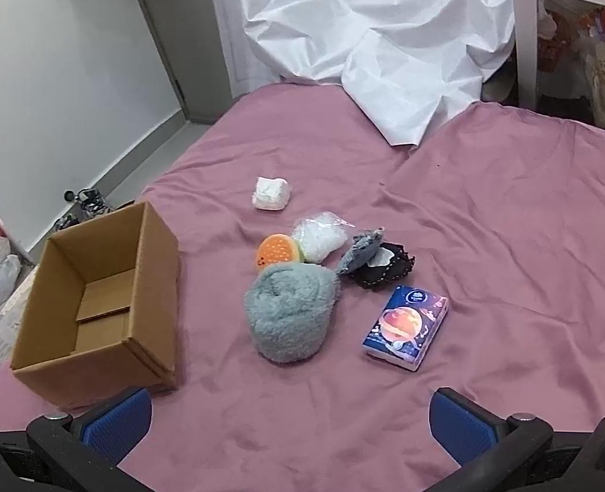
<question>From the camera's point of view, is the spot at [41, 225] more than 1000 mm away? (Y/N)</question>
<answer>Y.</answer>
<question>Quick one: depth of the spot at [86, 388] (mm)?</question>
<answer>375 mm.</answer>
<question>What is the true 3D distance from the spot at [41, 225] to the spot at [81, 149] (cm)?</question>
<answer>31.4 cm.</answer>
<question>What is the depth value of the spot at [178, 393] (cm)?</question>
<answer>39.9 cm.</answer>
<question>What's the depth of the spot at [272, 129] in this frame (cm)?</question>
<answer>69.2 cm.</answer>
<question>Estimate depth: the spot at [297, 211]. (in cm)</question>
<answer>54.4 cm.</answer>
